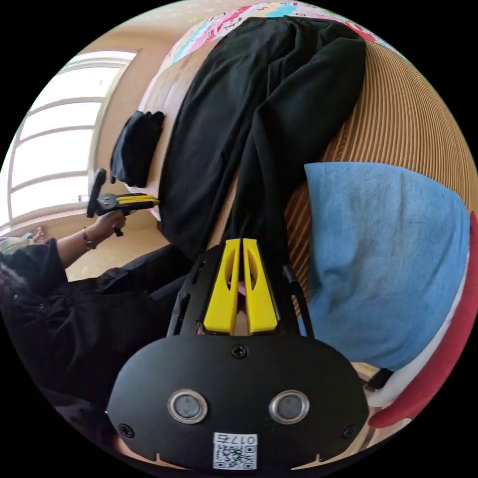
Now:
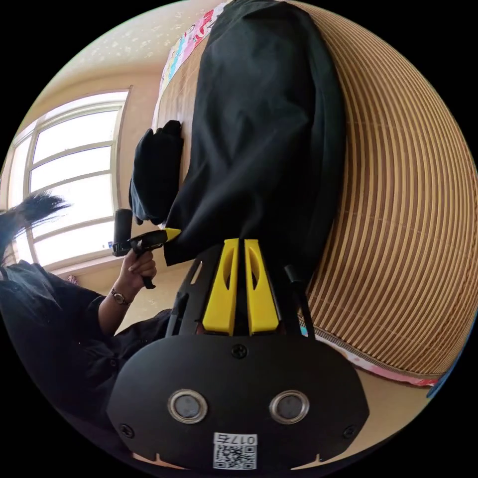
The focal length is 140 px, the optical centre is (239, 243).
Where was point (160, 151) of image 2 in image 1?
[144, 134]
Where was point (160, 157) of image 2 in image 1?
[143, 138]
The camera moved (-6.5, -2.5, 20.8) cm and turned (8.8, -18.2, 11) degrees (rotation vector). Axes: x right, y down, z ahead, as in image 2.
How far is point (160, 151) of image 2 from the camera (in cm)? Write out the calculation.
In image 1: (144, 134)
Lens distortion: too large to triangulate
Depth ≈ 30.1 cm
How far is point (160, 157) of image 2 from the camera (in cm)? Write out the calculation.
In image 1: (143, 138)
Lens distortion: too large to triangulate
Depth ≈ 30.8 cm
